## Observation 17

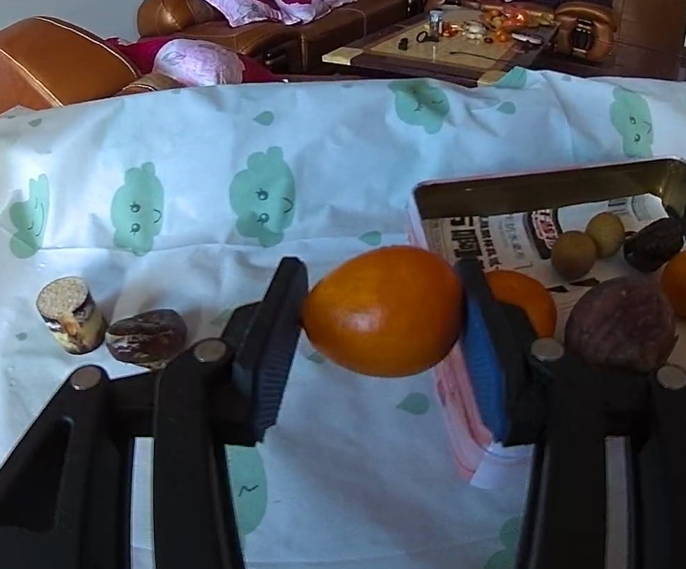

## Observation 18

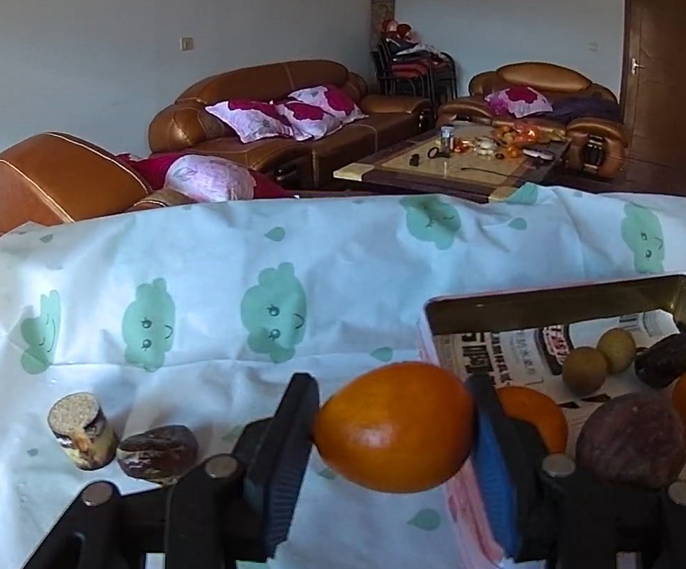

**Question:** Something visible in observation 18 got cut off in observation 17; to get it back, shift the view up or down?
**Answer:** up

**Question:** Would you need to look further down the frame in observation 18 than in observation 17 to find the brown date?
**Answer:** yes

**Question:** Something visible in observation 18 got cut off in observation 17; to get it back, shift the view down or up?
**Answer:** up

